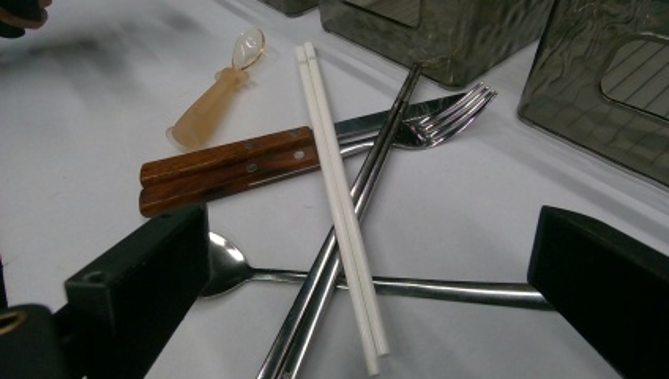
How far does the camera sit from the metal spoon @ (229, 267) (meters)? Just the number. 0.152
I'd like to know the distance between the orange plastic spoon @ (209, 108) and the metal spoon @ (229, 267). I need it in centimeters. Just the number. 11.7
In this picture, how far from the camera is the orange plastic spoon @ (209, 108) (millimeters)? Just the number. 221
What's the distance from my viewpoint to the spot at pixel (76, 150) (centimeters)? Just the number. 22.8
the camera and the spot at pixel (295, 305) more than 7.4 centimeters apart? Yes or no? Yes.
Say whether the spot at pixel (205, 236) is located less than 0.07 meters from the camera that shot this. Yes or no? No.
